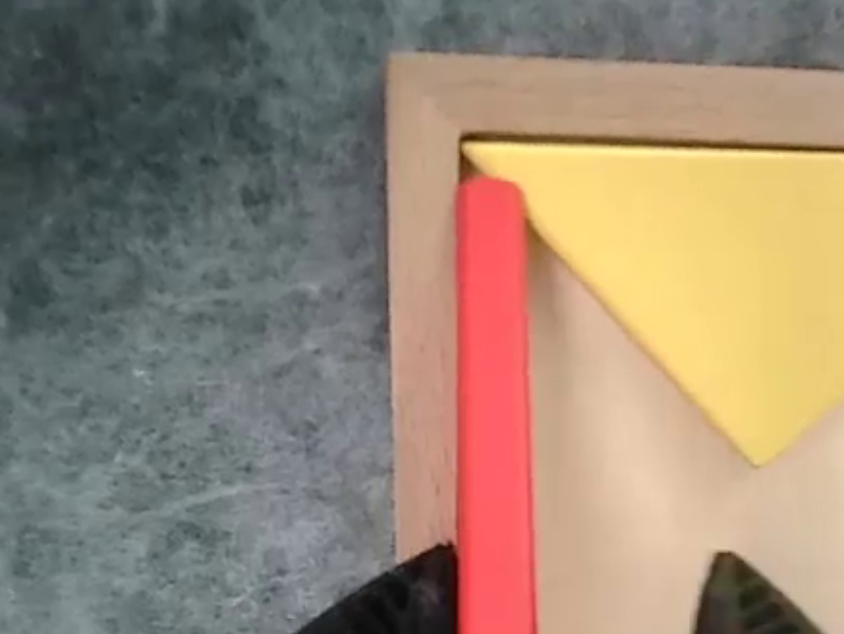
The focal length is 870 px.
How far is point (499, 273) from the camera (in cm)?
12.5
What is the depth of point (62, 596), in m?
0.146
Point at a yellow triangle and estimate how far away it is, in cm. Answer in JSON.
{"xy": [767, 273], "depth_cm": 14.1}
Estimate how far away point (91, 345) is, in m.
0.134
